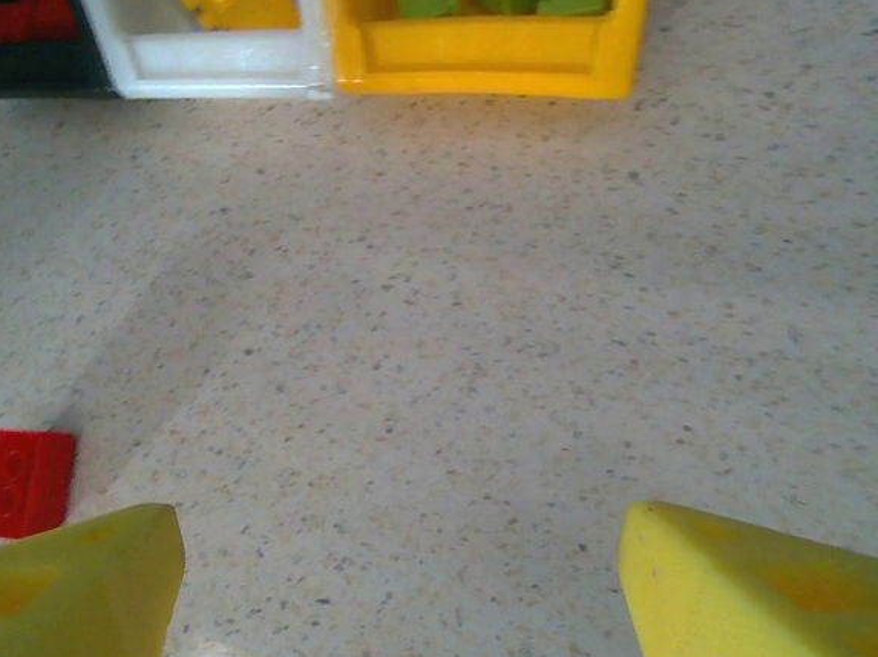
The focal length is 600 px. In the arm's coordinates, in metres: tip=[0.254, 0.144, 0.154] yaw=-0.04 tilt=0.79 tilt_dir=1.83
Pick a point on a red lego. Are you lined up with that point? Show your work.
Red lego: pixel (25, 489)
Going straight down, the gripper lands at: (511, 505)
Offset right in the image ≈ -0.216 m
Offset up in the image ≈ 0.008 m
Image right, in the arm's axes = (cos(yaw), sin(yaw)) = (cos(-0.04), sin(-0.04)) = (0.999, -0.040)
Image up, in the arm's axes = (-sin(yaw), cos(yaw)) = (0.040, 0.999)
Move = offset right × image right + offset up × image up = -0.216 × (0.999, -0.040) + 0.008 × (0.040, 0.999) = (-0.215, 0.017) m
New position = tip + move = (0.254, 0.144) + (-0.215, 0.017) = (0.039, 0.161) m
Distance to move = √((-0.215)² + 0.017²) = 0.216 m
Lined up (within 0.02 m)? 0.216 ≥ 0.02, so no
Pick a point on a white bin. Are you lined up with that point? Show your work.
White bin: pixel (153, 45)
Going straight down, the gripper lands at: (511, 505)
Offset right in the image ≈ -0.144 m
Offset up in the image ≈ 0.206 m
Image right, in the arm's axes = (cos(yaw), sin(yaw)) = (cos(-0.04), sin(-0.04)) = (0.999, -0.040)
Image up, in the arm's axes = (-sin(yaw), cos(yaw)) = (0.040, 0.999)
Move = offset right × image right + offset up × image up = -0.144 × (0.999, -0.040) + 0.206 × (0.040, 0.999) = (-0.136, 0.212) m
New position = tip + move = (0.254, 0.144) + (-0.136, 0.212) = (0.118, 0.356) m
Distance to move = √((-0.136)² + 0.212²) = 0.252 m
Lined up (within 0.02 m)? 0.252 ≥ 0.02, so no
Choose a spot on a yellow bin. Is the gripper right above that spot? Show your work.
Yellow bin: pixel (518, 55)
Going straight down, the gripper lands at: (511, 505)
Offset right in the image ≈ 0.019 m
Offset up in the image ≈ 0.164 m
Image right, in the arm's axes = (cos(yaw), sin(yaw)) = (cos(-0.04), sin(-0.04)) = (0.999, -0.040)
Image up, in the arm's axes = (-sin(yaw), cos(yaw)) = (0.040, 0.999)
Move = offset right × image right + offset up × image up = 0.019 × (0.999, -0.040) + 0.164 × (0.040, 0.999) = (0.026, 0.163) m
New position = tip + move = (0.254, 0.144) + (0.026, 0.163) = (0.280, 0.307) m
Distance to move = √(0.026² + 0.163²) = 0.165 m
Lined up (within 0.02 m)? 0.165 ≥ 0.02, so no
